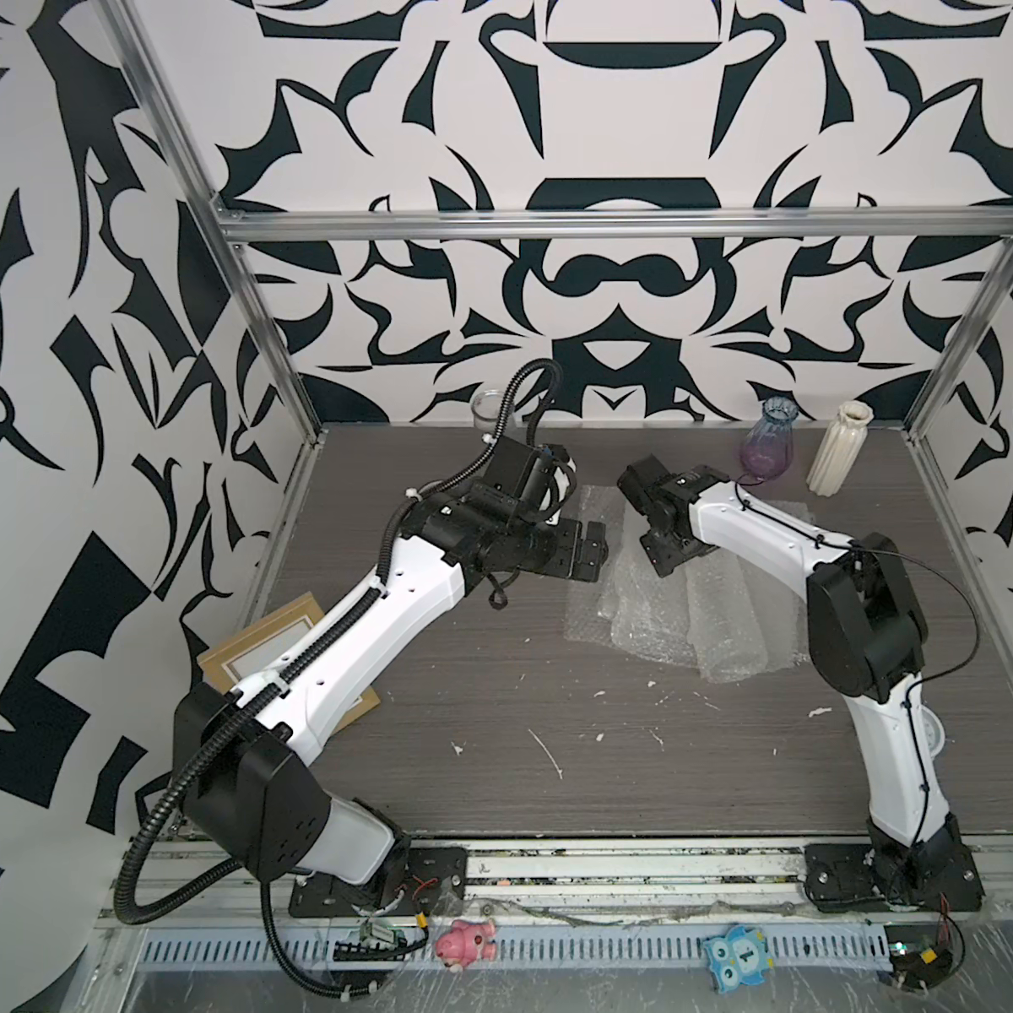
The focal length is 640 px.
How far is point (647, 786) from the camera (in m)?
0.829
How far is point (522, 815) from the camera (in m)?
0.805
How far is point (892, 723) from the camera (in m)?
0.599
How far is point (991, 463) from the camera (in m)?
1.063
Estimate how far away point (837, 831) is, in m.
0.800
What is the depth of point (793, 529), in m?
0.625
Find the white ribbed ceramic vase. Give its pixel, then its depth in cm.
(844, 441), 101.8 cm
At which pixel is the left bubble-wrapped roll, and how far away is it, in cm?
(720, 636), 86.5 cm
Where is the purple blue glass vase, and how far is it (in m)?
(771, 441), 1.073 m
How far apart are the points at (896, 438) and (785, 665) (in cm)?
58.5
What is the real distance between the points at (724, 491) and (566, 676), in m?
0.385
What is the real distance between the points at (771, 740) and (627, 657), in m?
0.223
